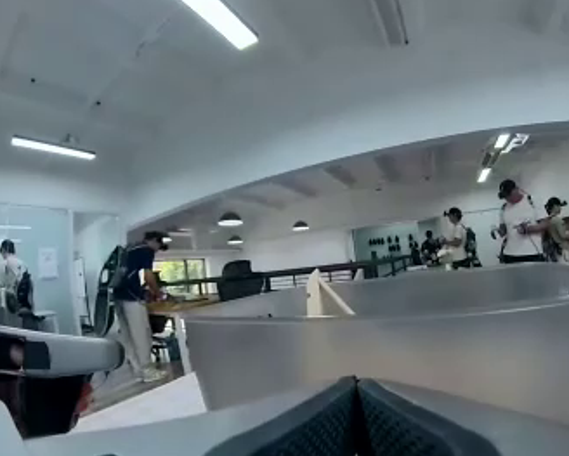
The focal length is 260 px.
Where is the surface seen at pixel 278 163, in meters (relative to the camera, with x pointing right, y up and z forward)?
(-0.094, 0.841, 3.473)

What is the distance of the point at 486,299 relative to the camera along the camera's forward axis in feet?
0.95

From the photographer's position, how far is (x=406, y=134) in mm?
2619

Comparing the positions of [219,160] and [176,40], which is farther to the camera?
[219,160]

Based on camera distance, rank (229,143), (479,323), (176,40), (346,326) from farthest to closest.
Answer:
(229,143) > (176,40) > (346,326) > (479,323)

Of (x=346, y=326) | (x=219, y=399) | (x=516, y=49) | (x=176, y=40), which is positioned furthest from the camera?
(x=176, y=40)

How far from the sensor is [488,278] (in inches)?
11.57

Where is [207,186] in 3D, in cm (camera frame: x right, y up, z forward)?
(-119.7, 64.0, 413.3)

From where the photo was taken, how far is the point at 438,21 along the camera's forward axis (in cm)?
229.5

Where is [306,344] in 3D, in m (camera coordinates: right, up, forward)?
(0.011, -0.069, 0.147)

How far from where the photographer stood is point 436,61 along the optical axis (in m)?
2.47

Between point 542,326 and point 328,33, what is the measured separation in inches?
148.24

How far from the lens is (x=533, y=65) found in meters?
1.85

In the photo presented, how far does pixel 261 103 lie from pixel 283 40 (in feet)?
3.00

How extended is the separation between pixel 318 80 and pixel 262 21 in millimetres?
1000

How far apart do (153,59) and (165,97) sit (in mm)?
825

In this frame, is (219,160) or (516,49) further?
(219,160)

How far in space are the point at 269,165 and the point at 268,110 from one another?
0.83 metres

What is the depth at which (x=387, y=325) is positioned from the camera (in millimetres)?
126

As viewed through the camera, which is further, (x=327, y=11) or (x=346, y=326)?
(x=327, y=11)

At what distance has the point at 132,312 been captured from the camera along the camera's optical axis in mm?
2978

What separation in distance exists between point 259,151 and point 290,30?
160.5 cm

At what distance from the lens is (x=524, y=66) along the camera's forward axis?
1.91 metres
